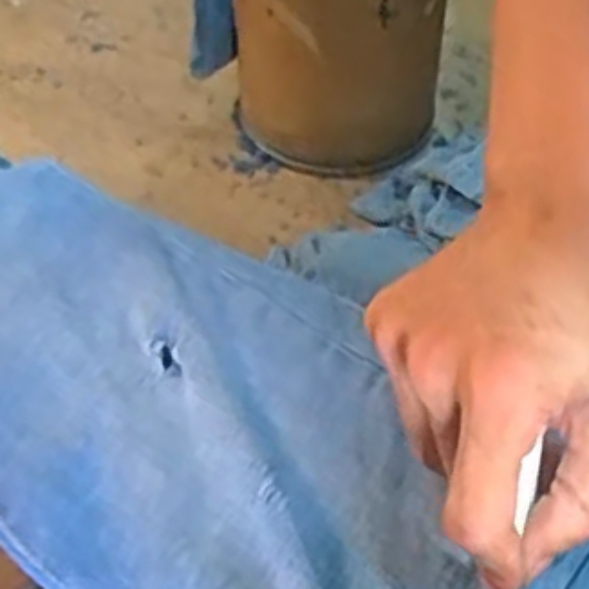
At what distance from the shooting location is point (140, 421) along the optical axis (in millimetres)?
433

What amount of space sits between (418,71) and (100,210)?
143.8 centimetres

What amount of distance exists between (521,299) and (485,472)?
0.06 meters

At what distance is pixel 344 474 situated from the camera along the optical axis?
416mm

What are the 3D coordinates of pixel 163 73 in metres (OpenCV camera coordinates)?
(-0.272, -0.464, 2.232)

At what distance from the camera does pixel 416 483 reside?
0.41 meters

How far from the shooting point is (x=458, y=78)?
2.16 m

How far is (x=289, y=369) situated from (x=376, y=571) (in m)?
0.10

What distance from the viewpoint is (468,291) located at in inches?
13.43

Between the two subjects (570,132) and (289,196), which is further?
(289,196)

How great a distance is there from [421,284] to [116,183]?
169.2cm

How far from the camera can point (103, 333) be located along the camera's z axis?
0.47 m

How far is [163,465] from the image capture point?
16.49 inches

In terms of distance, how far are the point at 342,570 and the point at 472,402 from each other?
0.345ft

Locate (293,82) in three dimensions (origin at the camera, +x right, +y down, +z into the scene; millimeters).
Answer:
(-1, -387, 1917)

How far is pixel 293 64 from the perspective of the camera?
1899mm

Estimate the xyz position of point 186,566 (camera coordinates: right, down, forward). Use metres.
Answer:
(-0.036, 0.093, 0.385)

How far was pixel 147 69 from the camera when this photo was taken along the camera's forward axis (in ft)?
7.37

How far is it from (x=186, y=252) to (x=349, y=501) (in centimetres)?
14.8
